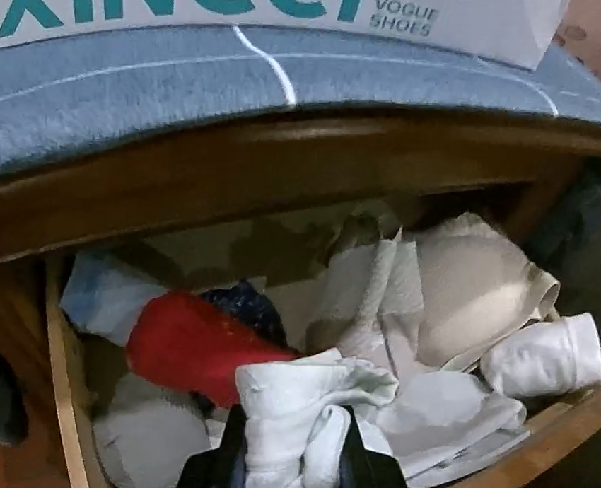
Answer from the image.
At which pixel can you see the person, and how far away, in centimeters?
This photo doesn't show any person.
